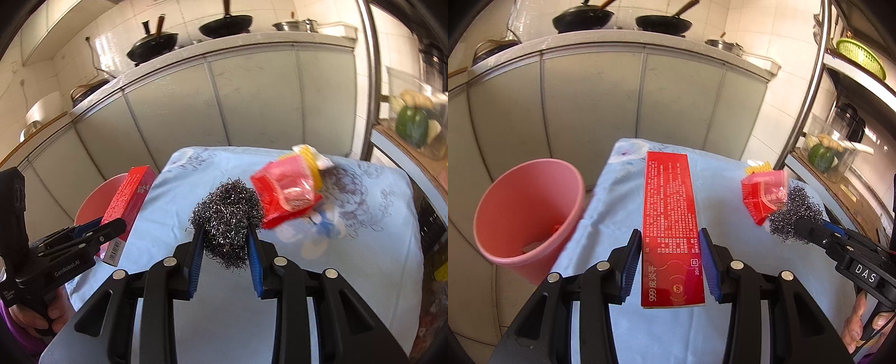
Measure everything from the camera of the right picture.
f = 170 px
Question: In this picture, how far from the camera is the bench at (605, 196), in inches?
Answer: 9.3 in.

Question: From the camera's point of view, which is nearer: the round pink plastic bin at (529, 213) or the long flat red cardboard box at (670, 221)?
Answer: The long flat red cardboard box.

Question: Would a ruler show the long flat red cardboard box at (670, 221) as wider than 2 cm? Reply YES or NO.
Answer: YES.

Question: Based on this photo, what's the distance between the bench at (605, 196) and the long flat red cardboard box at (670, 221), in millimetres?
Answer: 148 mm.

